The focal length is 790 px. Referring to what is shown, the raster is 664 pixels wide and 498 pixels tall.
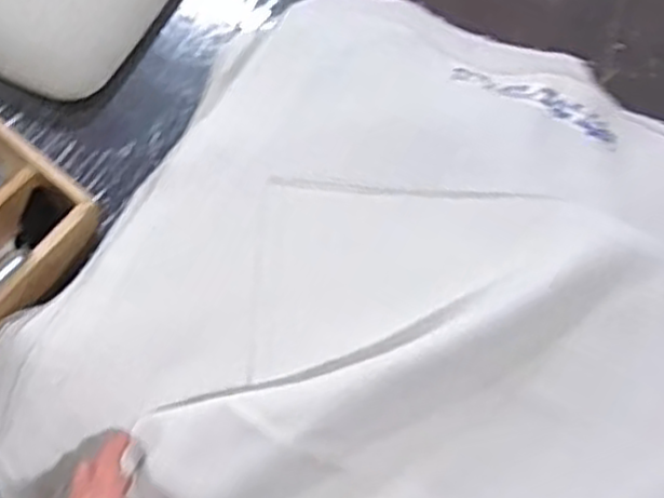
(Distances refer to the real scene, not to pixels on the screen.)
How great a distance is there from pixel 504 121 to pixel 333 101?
6.63 inches

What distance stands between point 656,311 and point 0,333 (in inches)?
23.82

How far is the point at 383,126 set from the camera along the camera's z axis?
815 millimetres

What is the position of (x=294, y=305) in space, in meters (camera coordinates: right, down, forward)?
(-0.037, 0.050, 0.736)

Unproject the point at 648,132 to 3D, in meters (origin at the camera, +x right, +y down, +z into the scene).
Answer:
(0.308, -0.124, 0.914)

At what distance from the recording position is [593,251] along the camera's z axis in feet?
2.596

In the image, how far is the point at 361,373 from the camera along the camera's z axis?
67.9 centimetres

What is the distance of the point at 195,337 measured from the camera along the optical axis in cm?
72.3

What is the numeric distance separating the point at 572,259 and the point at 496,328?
0.357 ft

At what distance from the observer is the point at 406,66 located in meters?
0.882

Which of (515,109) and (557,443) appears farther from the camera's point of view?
(515,109)

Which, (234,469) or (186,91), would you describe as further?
(186,91)

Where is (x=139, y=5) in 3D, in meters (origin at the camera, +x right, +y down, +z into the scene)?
(-0.252, -0.326, 1.011)

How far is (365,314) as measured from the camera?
73.7 centimetres

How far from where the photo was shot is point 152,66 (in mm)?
1056

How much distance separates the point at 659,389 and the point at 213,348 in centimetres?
36.9

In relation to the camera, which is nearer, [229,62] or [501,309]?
[501,309]

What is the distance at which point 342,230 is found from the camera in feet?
2.505

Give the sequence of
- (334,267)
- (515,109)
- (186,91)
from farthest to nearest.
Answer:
1. (186,91)
2. (515,109)
3. (334,267)

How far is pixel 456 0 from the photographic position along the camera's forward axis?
2238 mm

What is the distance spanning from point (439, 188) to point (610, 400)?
221mm

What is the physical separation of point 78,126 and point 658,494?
28.26 inches

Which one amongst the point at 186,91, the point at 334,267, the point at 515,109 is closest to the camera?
the point at 334,267
